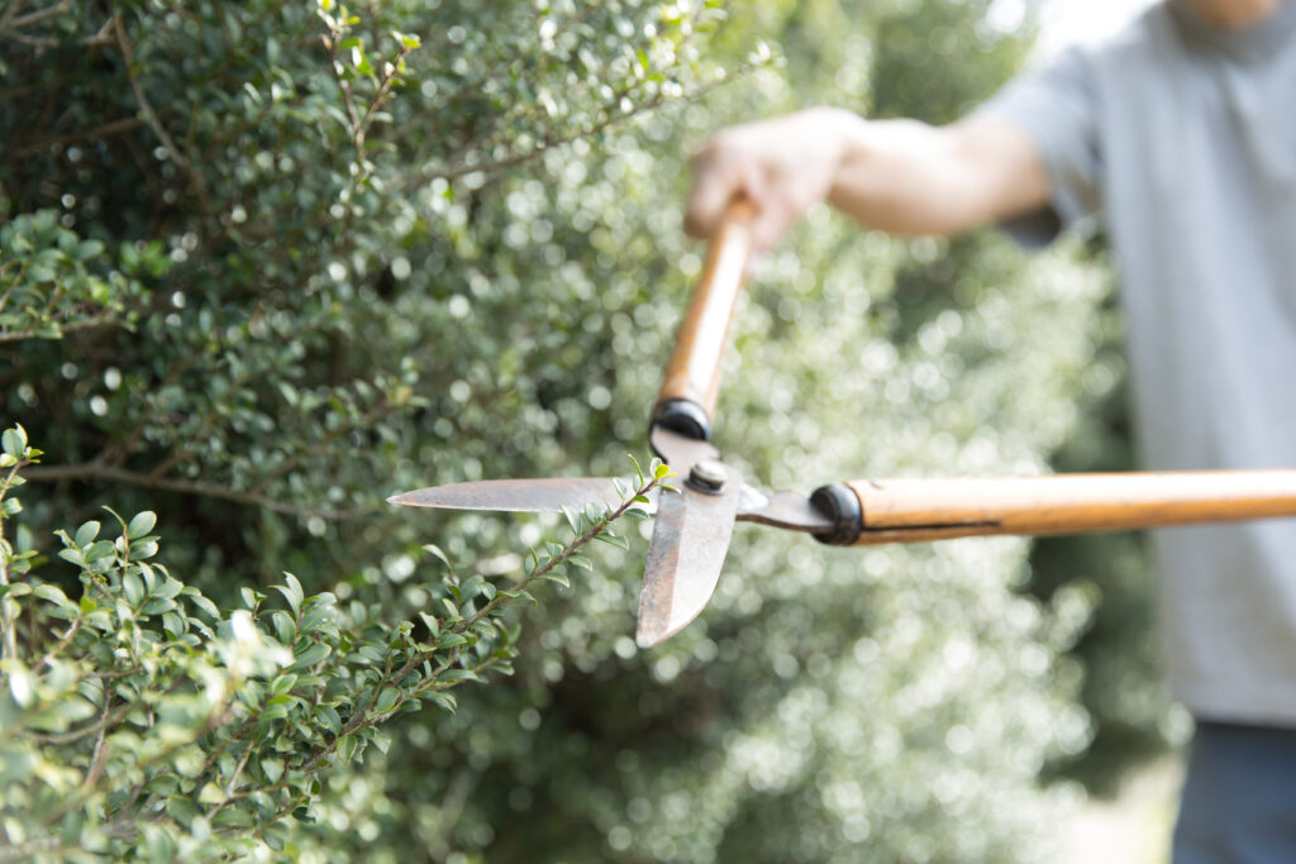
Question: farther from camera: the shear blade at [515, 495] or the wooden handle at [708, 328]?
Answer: the wooden handle

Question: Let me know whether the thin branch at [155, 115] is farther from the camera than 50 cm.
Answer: yes

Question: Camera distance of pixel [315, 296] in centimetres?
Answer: 108.8 cm

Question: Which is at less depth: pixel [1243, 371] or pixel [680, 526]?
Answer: pixel [680, 526]

